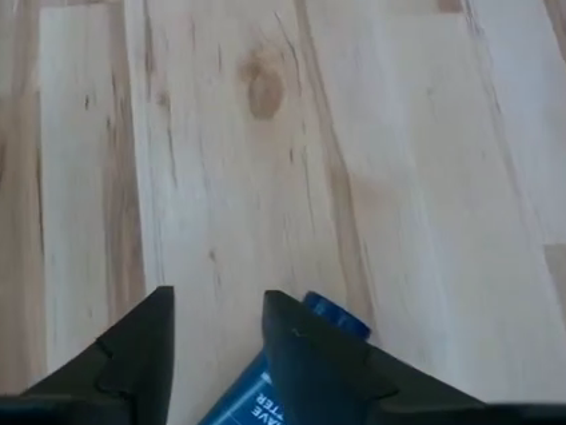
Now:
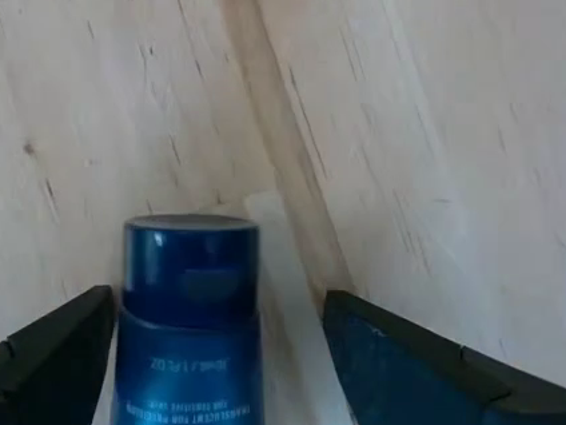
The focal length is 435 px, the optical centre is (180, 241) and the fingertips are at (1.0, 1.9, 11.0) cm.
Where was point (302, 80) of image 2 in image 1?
[370, 250]
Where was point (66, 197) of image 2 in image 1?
[227, 285]
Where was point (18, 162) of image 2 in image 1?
[204, 262]
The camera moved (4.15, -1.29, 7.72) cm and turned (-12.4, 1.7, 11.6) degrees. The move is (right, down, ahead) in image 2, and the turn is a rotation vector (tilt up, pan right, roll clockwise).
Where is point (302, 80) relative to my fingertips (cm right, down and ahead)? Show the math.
In image 1: (370, 250)
Lens distortion: small
Without the rotation = (370, 250) rotated by (12.4, -1.7, -11.6) degrees = (348, 118)
Disparity in x = 348 - 302 = 46 px
Pixels from centre = 348 - 180 = 168 px
Depth = (focal length * move right - pixels from centre * move ahead) / disparity = (435 * 4.15 - 168 * 7.72) / 46 = (1805.25 - 1296.96) / 46 = 508.29 / 46 = 11.0 cm
Right of the camera = (x - centre x) * depth / focal length = (302 - 180) * 11.0 / 435 = 3.1 cm
Down from the camera = (y - centre y) * depth / focal length = (80 - 241) * 11.0 / 435 = -4.1 cm
From the fingertips = (right, down, depth) - fingertips = (3.1, -4.1, 11.0) - (1.0, 1.9, 11.0) = (2.1, -6.0, 0.0) cm
Would the fingertips close on that exact spot? no
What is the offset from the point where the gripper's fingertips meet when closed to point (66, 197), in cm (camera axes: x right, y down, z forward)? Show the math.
In image 1: (227, 285)
Lens distortion: small
Without the rotation = (227, 285) rotated by (12.4, -1.7, -11.6) degrees = (213, 182)
Disparity in x = 213 - 66 = 147 px
Pixels from centre = 213 - 180 = 33 px
Depth = (focal length * move right - pixels from centre * move ahead) / disparity = (435 * 4.15 - 33 * 7.72) / 147 = (1805.25 - 254.76) / 147 = 1550.49 / 147 = 10.5 cm
Right of the camera = (x - centre x) * depth / focal length = (66 - 180) * 10.5 / 435 = -2.8 cm
Down from the camera = (y - centre y) * depth / focal length = (197 - 241) * 10.5 / 435 = -1.1 cm
From the fingertips = (right, down, depth) - fingertips = (-2.8, -1.1, 10.5) - (1.0, 1.9, 11.0) = (-3.8, -3.0, -0.5) cm
Would the fingertips close on that exact spot? no
